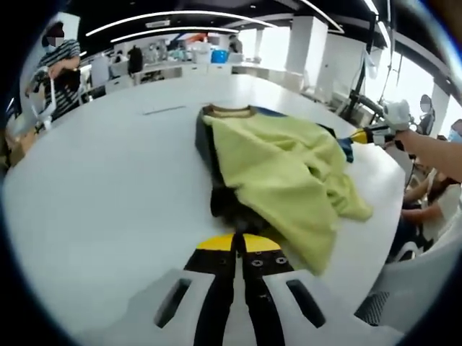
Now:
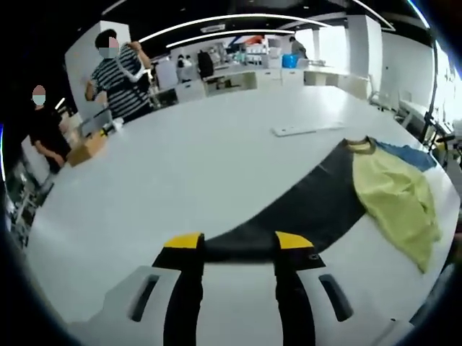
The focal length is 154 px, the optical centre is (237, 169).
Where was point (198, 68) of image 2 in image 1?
[128, 64]
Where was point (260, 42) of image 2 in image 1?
[202, 40]
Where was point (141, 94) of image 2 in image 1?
[70, 94]
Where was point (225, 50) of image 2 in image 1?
[166, 46]
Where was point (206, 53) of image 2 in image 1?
[139, 49]
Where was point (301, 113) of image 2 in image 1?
[185, 94]
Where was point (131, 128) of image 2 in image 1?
[55, 125]
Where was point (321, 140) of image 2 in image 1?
[186, 112]
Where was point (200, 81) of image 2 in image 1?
[128, 77]
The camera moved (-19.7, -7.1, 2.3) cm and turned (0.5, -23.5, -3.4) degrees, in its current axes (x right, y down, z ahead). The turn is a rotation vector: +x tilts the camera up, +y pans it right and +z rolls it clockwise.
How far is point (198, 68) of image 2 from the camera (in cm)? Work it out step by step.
In image 1: (128, 64)
Lens distortion: too large to triangulate
Depth by eye ≈ 175.3 cm
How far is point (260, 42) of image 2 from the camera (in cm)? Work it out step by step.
In image 1: (202, 40)
Lens distortion: too large to triangulate
Depth by eye ≈ 428.9 cm
